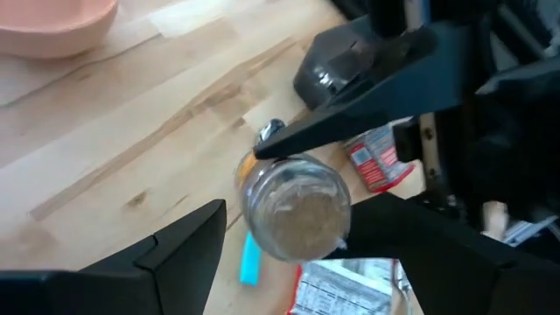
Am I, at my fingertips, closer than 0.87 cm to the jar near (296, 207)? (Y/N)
N
